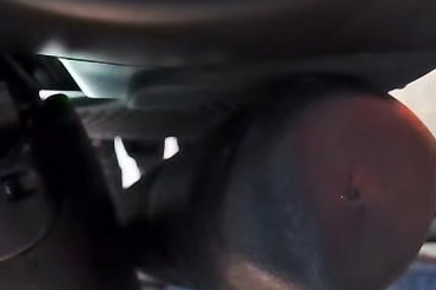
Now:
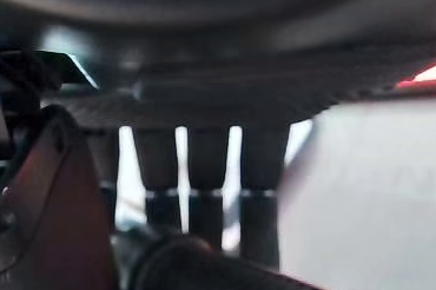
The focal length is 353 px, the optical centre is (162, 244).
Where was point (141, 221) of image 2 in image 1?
hidden
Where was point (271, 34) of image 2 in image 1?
on the gripper
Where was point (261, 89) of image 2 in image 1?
on the gripper
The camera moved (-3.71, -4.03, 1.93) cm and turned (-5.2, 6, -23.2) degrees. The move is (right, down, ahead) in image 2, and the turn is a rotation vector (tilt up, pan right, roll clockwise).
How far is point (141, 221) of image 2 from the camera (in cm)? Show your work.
In image 1: hidden, so can't triangulate
Depth by eye: about 12.5 cm
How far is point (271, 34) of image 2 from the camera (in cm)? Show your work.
In image 1: it moves with the camera, so can't triangulate
Depth by eye: about 4.9 cm
